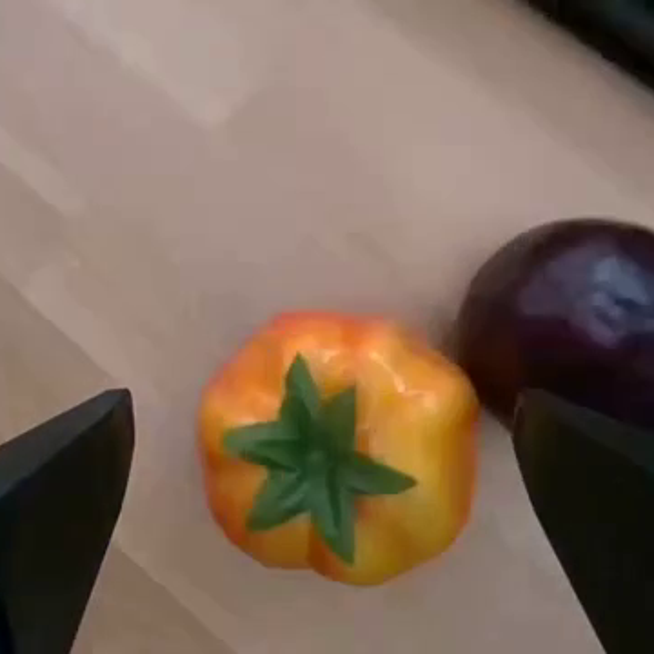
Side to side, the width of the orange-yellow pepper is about 7.4 cm.
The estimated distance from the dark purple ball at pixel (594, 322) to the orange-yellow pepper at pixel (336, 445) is 7.1 cm.
